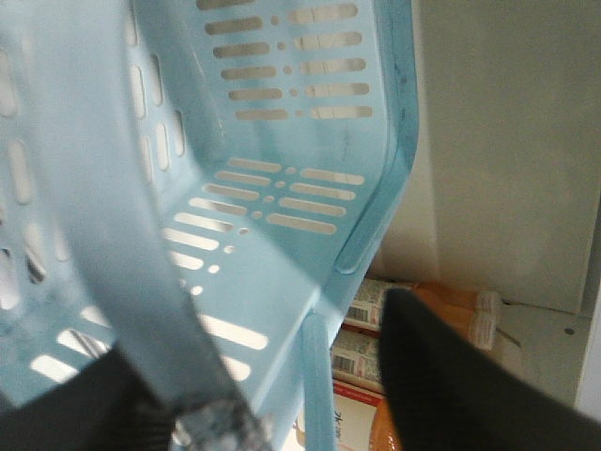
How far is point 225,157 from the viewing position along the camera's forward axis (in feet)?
1.176

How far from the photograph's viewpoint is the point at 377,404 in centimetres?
48.9

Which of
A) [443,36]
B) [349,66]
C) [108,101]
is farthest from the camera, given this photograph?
[443,36]

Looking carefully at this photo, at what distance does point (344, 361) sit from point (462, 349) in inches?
18.38

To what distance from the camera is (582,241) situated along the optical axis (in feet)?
1.510

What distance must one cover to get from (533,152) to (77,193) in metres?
0.471

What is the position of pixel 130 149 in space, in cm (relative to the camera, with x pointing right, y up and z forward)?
(-2.3, 0.8, 6.8)

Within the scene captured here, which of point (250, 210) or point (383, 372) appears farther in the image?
point (250, 210)

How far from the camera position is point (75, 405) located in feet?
0.224

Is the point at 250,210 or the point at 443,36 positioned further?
the point at 443,36

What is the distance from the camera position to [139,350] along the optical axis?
86mm

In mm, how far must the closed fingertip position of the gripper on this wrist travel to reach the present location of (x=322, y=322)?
111

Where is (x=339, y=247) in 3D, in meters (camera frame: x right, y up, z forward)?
(0.030, -0.025, 0.277)

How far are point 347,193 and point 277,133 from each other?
0.247ft

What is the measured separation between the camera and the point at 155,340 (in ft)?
0.294

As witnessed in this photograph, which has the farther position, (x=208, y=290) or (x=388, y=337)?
(x=208, y=290)

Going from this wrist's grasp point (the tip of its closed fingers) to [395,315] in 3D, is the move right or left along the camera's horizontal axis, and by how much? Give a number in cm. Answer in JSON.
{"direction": "right", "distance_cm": 2.4}

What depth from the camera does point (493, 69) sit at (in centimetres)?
42.8

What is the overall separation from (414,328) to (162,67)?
0.917ft

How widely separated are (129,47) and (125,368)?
0.277 m

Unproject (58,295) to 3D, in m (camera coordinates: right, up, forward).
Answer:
(-0.136, -0.053, 0.275)

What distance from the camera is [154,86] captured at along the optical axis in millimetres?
324

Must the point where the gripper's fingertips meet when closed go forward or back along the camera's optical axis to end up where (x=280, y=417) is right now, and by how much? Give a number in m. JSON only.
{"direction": "forward", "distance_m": 0.074}

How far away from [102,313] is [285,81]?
0.889ft

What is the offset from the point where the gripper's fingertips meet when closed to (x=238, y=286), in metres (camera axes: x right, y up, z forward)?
(-0.028, -0.013, 0.130)

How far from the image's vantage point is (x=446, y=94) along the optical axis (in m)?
0.462

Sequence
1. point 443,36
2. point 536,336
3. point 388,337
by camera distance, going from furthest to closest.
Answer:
point 536,336, point 443,36, point 388,337
